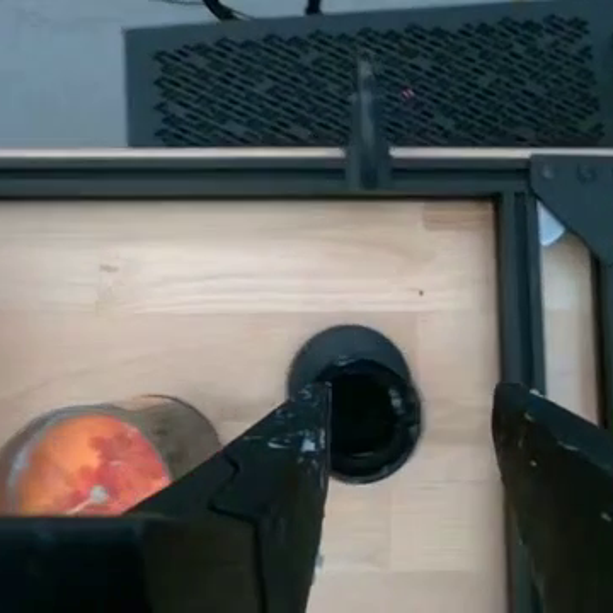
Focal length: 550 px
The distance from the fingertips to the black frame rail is 24 centimetres.
